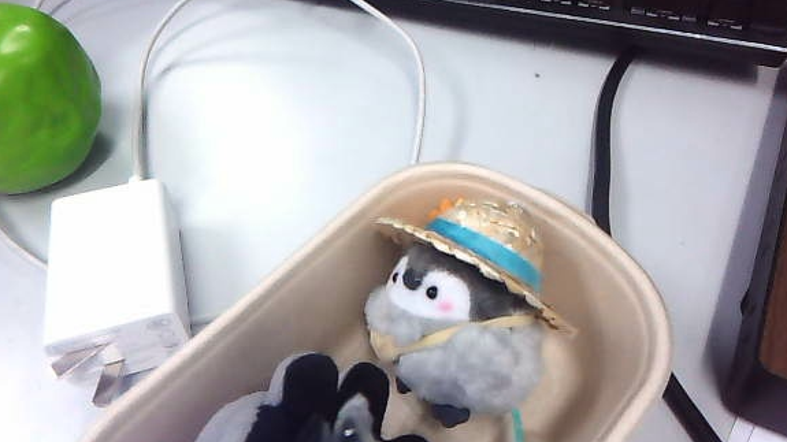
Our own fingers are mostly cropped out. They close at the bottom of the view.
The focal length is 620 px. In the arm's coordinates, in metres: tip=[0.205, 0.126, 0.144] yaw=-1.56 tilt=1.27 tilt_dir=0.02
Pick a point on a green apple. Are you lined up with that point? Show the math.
Green apple: at (19, 80)
Going straight down, the gripper lands: below the picture
Error right in the picture ≈ -0.142 m
Error up in the picture ≈ 0.155 m
Picture right, in the arm's axes = (cos(yaw), sin(yaw)) = (cos(-1.56), sin(-1.56)) = (0.011, -1.000)
Picture up, in the arm's axes = (-sin(yaw), cos(yaw)) = (1.000, 0.011)
Move = error right * picture right + error up * picture up = -0.142 * (0.011, -1.000) + 0.155 * (1.000, 0.011) = (0.153, 0.144) m
Goal = tip + move = (0.205, 0.126) + (0.153, 0.144) = (0.358, 0.270) m
Length of the move = sqrt(0.153^2 + 0.144^2) = 0.210 m
Lined up (within 0.02 m)? 0.210 >= 0.02, so no
